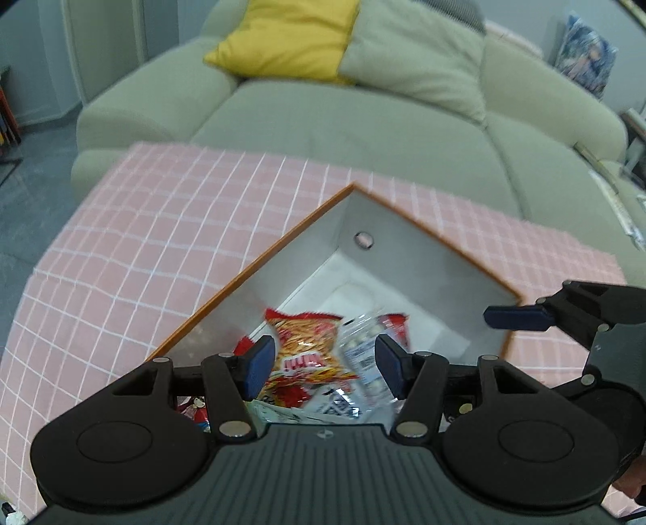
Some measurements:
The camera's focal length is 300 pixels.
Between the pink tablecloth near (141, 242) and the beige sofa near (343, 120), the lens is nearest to the pink tablecloth.
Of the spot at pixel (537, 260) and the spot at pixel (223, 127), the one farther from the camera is the spot at pixel (223, 127).
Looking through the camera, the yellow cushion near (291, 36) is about 0.619 m away.
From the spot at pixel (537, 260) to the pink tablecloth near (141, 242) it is 0.625 m.
